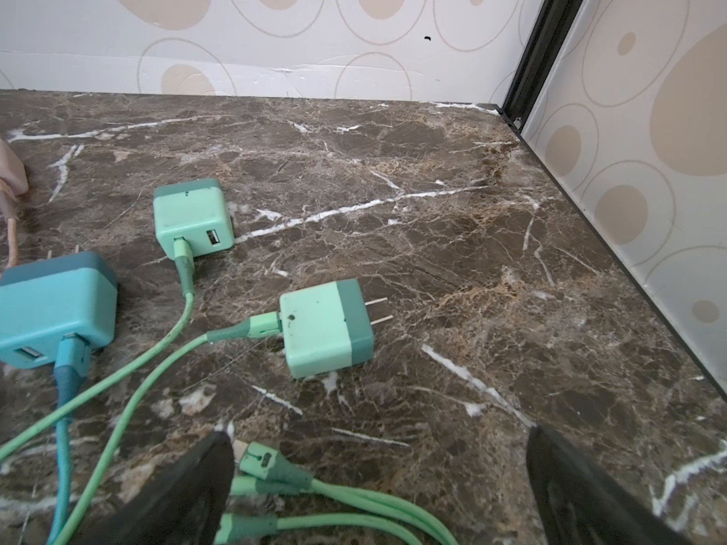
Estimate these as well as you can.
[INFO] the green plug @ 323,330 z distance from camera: 0.16 metres.
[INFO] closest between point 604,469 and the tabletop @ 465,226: Point 604,469.
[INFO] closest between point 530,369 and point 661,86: Point 530,369.
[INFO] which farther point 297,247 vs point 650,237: Point 650,237.
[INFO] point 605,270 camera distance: 0.23 metres.
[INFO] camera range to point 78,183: 0.25 metres.
